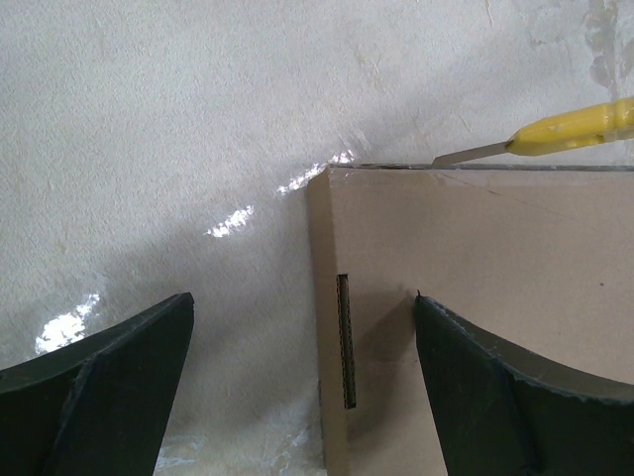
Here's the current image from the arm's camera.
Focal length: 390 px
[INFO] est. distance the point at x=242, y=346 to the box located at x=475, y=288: 102 millimeters
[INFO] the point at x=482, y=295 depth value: 162 millimeters
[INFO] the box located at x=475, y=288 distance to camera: 161 millimeters
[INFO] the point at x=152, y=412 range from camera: 112 millimeters
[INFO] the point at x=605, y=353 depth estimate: 182 millimeters
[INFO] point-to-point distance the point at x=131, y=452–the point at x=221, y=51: 154 millimeters
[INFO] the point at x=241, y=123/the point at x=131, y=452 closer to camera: the point at x=131, y=452
